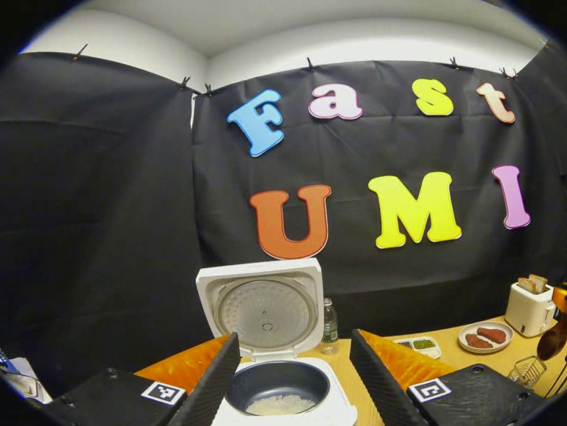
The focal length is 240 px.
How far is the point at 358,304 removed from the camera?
0.728m

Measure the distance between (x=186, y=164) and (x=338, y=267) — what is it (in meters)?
0.771

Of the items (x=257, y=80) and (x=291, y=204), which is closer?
(x=291, y=204)

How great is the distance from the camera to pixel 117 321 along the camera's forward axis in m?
0.558

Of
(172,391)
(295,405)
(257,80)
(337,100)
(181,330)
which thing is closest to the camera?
(172,391)

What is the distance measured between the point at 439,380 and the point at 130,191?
0.909 meters

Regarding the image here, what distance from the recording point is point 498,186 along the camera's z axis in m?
0.619

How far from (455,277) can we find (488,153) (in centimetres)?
59.1

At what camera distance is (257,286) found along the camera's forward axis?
15.30 inches

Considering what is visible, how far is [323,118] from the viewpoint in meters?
0.881

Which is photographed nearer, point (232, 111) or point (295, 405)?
point (295, 405)

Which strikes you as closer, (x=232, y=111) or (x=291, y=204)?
(x=291, y=204)

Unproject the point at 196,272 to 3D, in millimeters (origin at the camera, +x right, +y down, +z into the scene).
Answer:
(-351, 262, 857)

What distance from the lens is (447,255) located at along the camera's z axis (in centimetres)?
67.2

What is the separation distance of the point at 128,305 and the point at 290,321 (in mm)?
592

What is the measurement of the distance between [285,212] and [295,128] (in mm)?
396

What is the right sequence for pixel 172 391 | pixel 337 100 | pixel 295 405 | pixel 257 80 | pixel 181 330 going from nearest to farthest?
pixel 172 391
pixel 295 405
pixel 181 330
pixel 337 100
pixel 257 80

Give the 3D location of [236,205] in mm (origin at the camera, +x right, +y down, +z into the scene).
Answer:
(-187, -36, 920)

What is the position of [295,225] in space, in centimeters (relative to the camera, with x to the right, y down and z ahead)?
(4.5, 5.3, 85.5)

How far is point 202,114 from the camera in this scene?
40.16 inches

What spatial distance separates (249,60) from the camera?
128.5cm

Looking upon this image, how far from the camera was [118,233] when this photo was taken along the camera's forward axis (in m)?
0.647

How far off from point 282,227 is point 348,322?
18.32 inches
